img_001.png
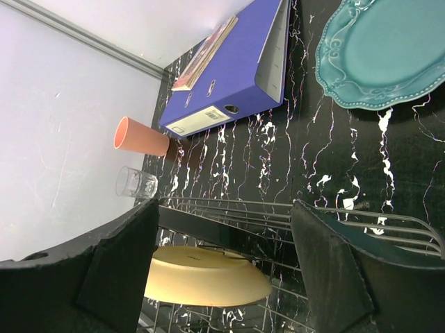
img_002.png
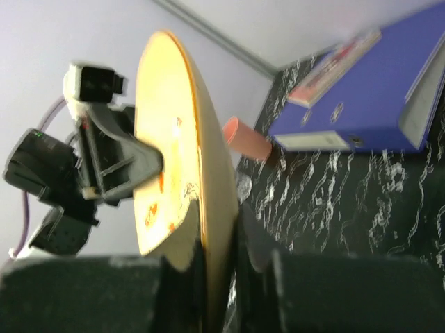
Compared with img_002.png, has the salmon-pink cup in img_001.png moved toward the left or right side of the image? left
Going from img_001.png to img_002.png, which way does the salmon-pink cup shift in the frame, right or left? right
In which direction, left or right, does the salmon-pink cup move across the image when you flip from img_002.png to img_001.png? left
